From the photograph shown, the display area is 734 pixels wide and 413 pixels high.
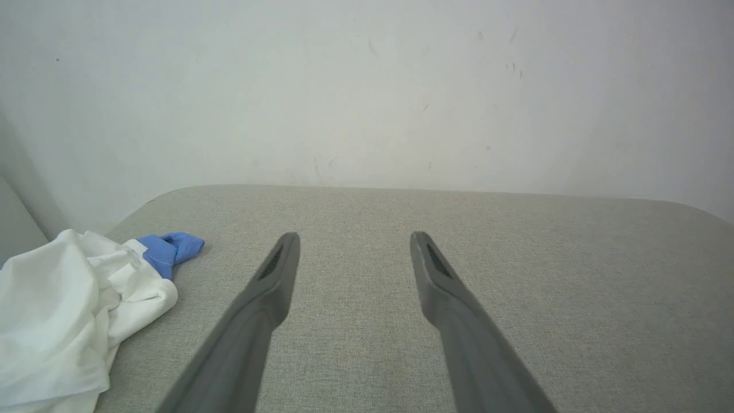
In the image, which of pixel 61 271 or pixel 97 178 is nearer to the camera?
pixel 61 271

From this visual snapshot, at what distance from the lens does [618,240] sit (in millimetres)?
376

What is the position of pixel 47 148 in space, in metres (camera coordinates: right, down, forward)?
(-0.784, -0.132, 0.658)

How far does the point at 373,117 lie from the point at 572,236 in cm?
42.0

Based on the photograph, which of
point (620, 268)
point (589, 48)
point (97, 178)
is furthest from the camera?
point (97, 178)

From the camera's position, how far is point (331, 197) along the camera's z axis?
1.533 ft

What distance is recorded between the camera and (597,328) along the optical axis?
0.254 metres

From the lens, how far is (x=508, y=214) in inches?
16.86

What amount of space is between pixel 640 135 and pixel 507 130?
0.318m

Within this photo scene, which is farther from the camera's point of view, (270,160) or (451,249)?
(270,160)

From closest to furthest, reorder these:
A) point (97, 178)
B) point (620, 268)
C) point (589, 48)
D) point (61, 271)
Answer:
point (61, 271) < point (620, 268) < point (589, 48) < point (97, 178)

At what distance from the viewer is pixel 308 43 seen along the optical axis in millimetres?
535

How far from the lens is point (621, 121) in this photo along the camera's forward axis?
1.956 ft

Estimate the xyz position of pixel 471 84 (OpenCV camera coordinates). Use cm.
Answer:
(22.1, -23.7, 56.6)

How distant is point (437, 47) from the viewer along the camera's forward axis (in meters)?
0.532

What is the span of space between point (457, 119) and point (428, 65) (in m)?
0.131

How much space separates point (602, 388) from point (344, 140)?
562mm

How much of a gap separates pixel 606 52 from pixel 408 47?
0.393m

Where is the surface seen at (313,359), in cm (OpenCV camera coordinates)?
(-4.0, 13.0, 22.9)

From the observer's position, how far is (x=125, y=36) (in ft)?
1.746

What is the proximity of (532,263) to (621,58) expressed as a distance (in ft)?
1.708

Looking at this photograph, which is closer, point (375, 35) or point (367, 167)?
point (375, 35)

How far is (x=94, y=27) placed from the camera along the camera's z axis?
1.713 ft
